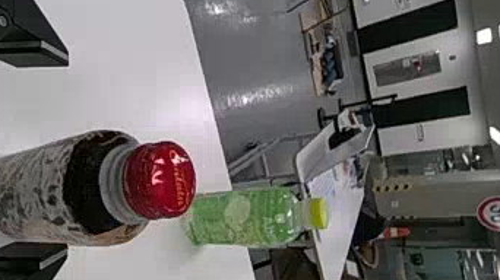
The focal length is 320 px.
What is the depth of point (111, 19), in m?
0.312
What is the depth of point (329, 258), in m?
1.227
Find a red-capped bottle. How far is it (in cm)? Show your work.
Pixel: (81, 190)
Edge pixels: (92, 131), (92, 244)
Apparent size = 244 - 131 = 113 px
Physical size ≈ 5.7 cm
Distance from the camera = focal length · physical size / apparent size = 320 · 5.7 / 113 = 16.1 cm
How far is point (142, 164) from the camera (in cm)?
14.1
